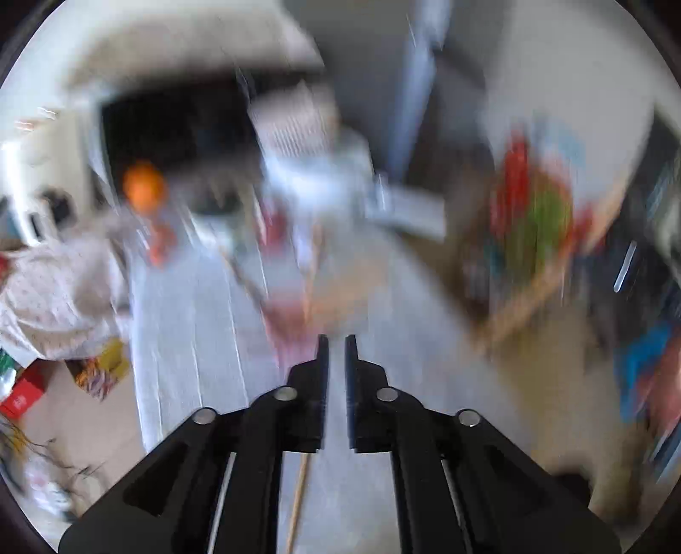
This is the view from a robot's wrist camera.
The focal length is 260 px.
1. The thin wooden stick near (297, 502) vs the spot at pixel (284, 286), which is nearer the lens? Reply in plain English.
The thin wooden stick near (297, 502), by the look of it.
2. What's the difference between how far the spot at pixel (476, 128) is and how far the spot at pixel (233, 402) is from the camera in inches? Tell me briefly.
27.4 inches farther.
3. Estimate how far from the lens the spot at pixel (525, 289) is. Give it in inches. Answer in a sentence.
It's roughly 19.2 inches from the lens.
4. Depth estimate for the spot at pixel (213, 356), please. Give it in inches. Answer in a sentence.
I'd say 14.7 inches.
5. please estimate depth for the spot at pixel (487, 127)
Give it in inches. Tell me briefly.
Estimated at 82.4 inches.
